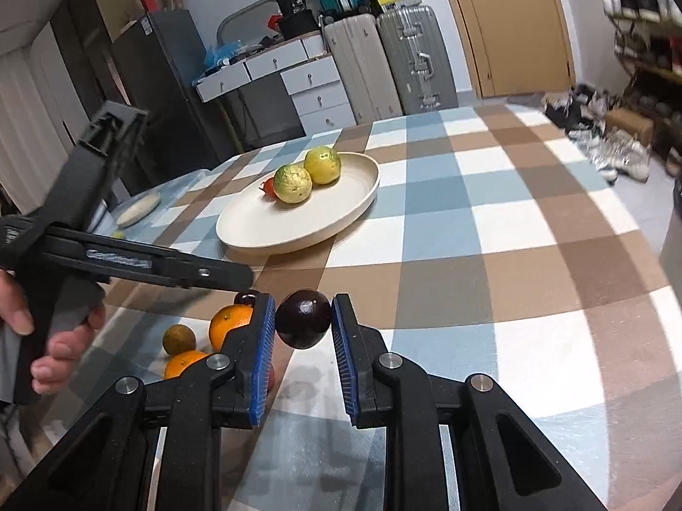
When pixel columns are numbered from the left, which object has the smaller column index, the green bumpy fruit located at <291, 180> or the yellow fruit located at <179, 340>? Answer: the yellow fruit
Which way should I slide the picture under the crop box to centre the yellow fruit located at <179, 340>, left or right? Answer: right
